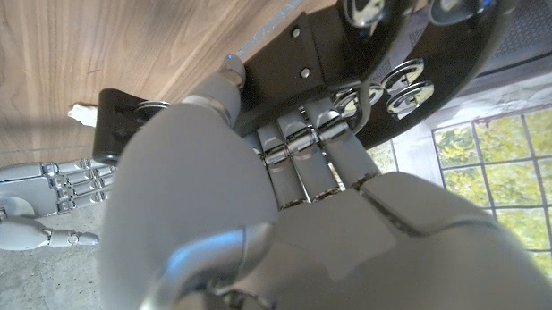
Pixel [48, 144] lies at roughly 45.2 cm from the camera.
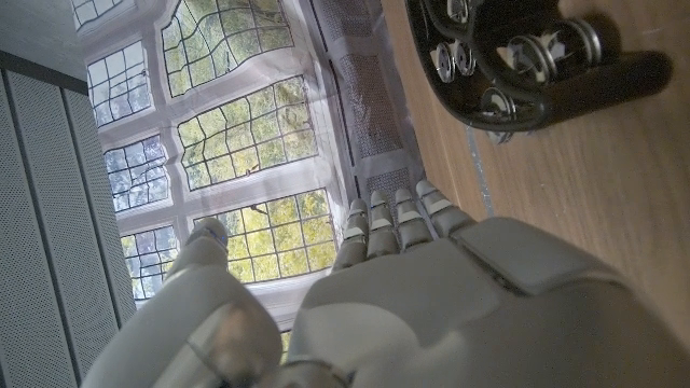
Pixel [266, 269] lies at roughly 54.8 cm from the camera.
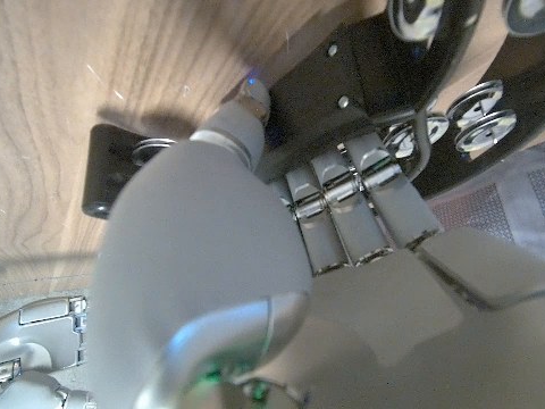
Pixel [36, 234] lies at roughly 32.2 cm from the camera.
